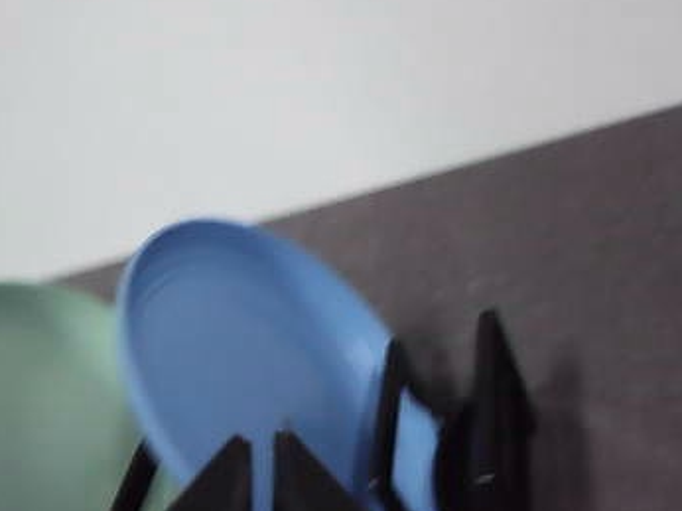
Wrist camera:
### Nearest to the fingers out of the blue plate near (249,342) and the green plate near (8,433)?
the blue plate

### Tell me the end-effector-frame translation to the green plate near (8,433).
left by 138 mm, down by 199 mm and forward by 318 mm

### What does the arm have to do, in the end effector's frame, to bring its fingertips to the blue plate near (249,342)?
left by 5 mm, down by 139 mm and forward by 309 mm

